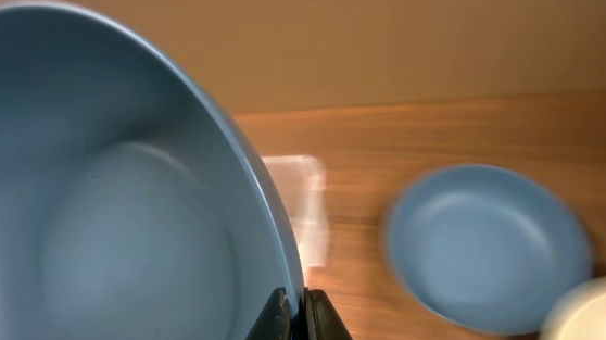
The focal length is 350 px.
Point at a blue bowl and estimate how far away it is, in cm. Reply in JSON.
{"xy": [490, 250], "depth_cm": 43.3}
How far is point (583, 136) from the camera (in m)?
0.49
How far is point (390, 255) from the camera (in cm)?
45.7
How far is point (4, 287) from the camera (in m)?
0.17
